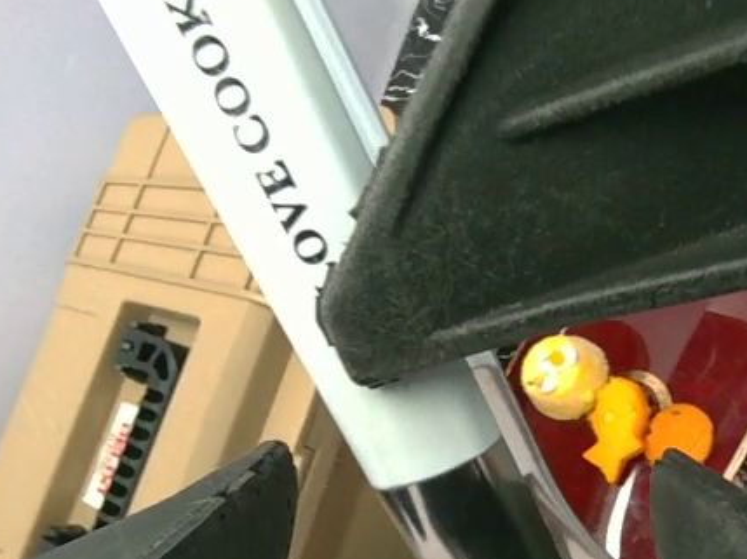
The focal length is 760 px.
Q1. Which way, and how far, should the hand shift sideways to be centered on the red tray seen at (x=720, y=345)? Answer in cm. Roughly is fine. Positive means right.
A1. 15

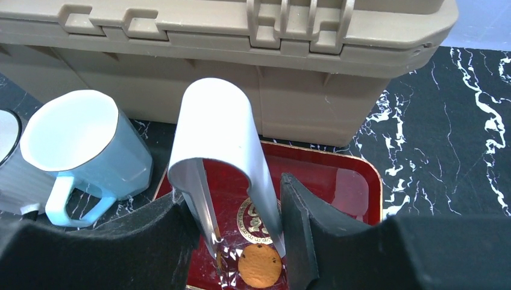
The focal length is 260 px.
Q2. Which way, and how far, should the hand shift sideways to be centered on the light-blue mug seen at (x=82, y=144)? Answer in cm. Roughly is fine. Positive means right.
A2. -14

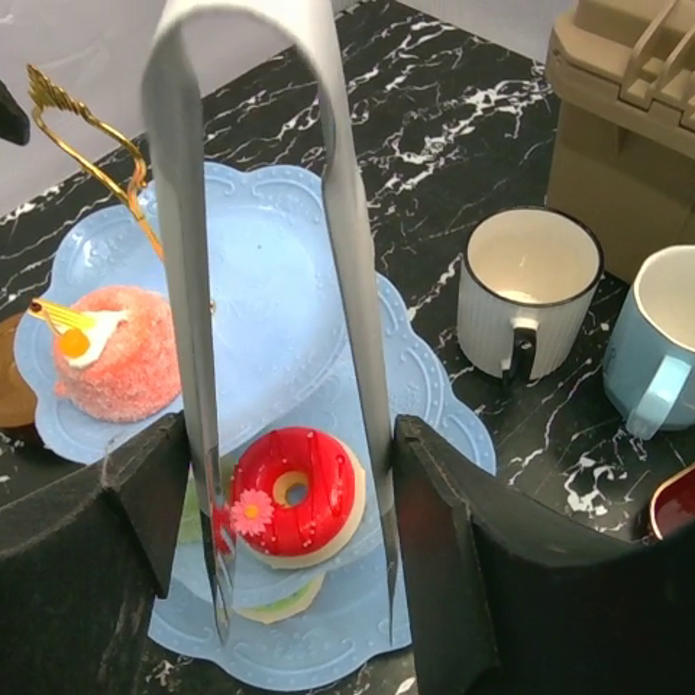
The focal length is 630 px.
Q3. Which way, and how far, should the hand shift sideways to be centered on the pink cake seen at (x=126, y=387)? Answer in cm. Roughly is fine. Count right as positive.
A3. -6

